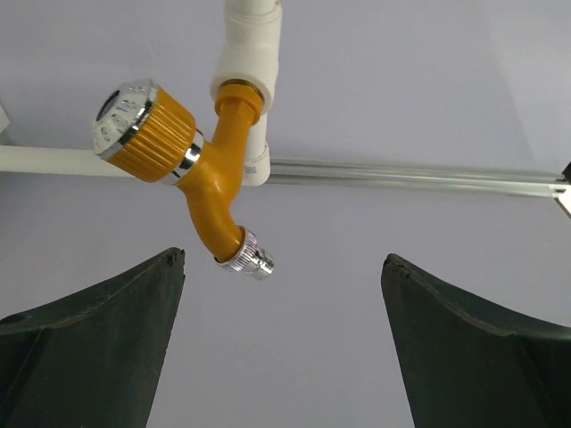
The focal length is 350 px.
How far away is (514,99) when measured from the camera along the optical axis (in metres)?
0.53

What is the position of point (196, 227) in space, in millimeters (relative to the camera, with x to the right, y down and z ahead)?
(-43, 7, 167)

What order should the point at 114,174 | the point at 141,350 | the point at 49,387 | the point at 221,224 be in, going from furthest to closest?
1. the point at 114,174
2. the point at 221,224
3. the point at 141,350
4. the point at 49,387

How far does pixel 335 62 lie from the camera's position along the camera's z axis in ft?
1.61

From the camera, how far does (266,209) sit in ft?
1.84

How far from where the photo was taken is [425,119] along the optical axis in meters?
0.56

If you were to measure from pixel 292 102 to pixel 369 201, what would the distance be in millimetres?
209

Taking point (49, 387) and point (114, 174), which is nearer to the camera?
point (49, 387)

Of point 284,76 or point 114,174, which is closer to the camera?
point 114,174

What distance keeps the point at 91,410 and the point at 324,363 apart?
1.145 feet

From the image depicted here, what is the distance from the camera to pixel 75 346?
0.07 meters

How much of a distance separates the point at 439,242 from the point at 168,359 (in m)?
0.42

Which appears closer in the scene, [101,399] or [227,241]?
[101,399]

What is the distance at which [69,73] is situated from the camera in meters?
0.49

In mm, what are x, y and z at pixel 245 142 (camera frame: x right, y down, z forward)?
(-22, -39, 192)

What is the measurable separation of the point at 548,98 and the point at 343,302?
1.468 feet

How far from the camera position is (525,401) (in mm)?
61

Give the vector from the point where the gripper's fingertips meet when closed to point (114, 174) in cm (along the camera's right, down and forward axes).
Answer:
(-16.1, -5.5, 18.1)

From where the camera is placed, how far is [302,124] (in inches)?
22.05

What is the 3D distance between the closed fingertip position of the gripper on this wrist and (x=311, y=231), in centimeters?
38.8

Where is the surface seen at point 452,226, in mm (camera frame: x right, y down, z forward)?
(270, 20, 566)

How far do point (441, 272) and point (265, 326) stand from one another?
264mm

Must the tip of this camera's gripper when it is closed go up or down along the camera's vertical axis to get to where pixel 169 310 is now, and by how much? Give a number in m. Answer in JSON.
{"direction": "down", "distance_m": 0.019}

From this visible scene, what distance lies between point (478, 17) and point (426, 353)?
0.51 meters

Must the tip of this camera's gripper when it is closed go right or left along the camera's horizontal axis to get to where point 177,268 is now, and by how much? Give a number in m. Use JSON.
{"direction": "left", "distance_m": 0.041}

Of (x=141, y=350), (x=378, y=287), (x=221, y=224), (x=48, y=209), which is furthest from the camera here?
(x=48, y=209)

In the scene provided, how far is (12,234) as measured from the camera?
1.572 feet
